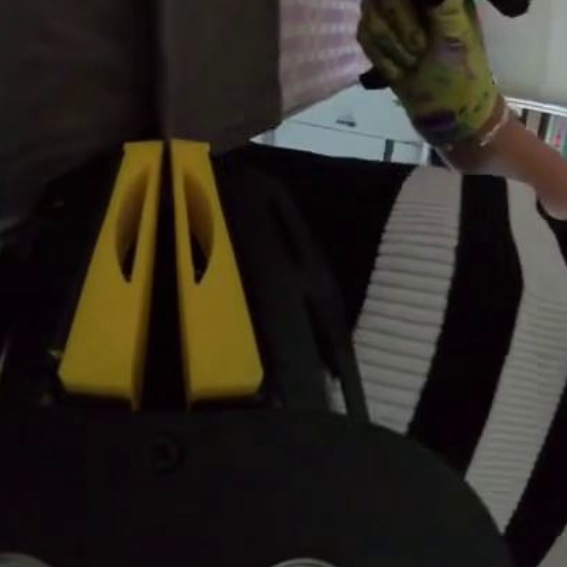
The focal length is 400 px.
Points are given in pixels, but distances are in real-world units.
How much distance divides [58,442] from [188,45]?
7.09 inches

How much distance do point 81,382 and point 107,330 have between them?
1.1cm

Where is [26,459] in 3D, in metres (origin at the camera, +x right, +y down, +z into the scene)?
(-0.034, 0.028, 0.049)

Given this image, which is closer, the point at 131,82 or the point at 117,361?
the point at 117,361

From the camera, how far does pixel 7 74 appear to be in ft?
0.315

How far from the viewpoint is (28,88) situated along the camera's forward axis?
10.6cm

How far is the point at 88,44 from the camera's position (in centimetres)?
12.0

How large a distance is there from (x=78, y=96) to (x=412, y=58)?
207 millimetres

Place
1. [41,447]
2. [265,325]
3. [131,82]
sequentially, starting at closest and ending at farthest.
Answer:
[41,447] → [265,325] → [131,82]

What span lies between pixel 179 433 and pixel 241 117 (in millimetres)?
217

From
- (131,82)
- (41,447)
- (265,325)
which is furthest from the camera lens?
(131,82)

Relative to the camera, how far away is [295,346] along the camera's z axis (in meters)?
0.077

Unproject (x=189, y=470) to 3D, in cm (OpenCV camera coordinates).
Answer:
(-1.1, 2.7, 5.4)

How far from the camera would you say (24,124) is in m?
0.111

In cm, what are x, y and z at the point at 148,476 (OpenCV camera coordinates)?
(-1.7, 2.8, 5.2)

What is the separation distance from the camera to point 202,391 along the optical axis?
69mm

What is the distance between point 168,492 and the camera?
2.04 inches

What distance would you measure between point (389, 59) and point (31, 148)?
224mm

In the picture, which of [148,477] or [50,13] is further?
[50,13]

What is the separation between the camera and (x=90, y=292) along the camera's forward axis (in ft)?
0.242

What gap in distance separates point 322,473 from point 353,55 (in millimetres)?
470

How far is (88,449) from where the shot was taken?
0.171 ft
